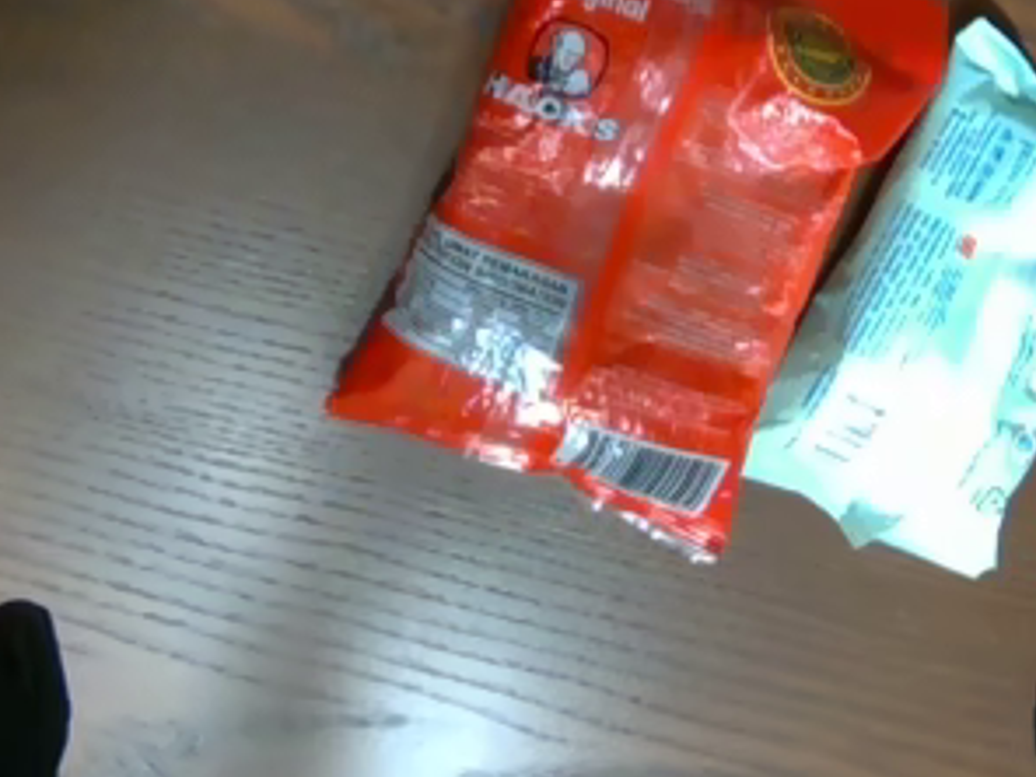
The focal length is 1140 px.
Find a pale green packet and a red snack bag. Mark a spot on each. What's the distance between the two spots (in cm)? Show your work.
Pale green packet: pixel (1030, 232), depth ≈ 28.4 cm
Red snack bag: pixel (719, 61), depth ≈ 26.0 cm
Difference in the image plane ≈ 9.0 cm
Depth difference = 28.4 − 26.0 = 2.4 cm
Straight-line distance = √(difference in the image plane² + depth difference²) = √(9.0² + 2.4²) = 9.3 cm
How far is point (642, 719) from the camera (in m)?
0.336
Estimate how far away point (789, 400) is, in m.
0.296
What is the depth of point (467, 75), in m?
0.290
